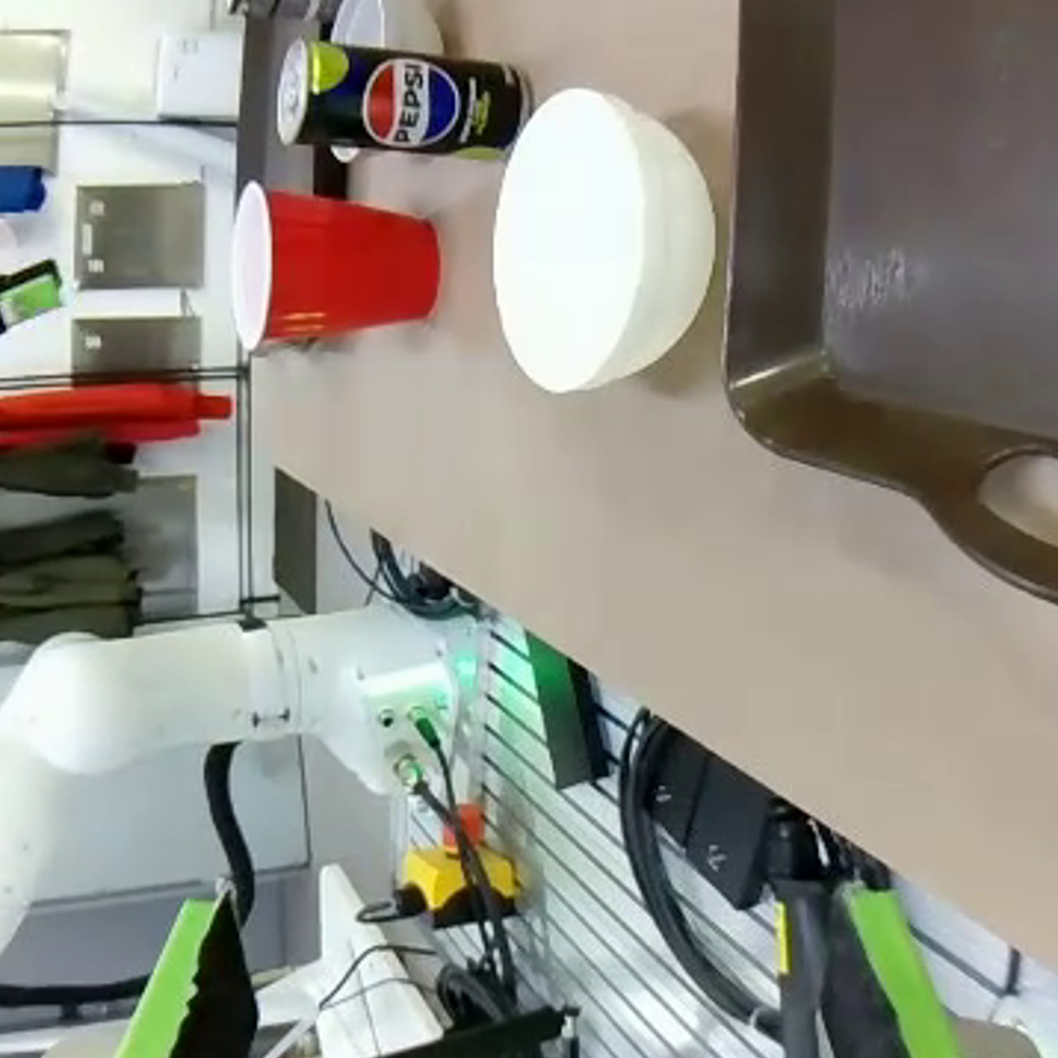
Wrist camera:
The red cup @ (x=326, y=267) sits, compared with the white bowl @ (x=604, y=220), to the left in the photo.
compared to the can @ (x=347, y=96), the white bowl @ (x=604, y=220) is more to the right in this shot.
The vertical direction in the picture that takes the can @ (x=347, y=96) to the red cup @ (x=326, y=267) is down.
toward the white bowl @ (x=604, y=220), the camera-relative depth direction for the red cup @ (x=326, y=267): closer
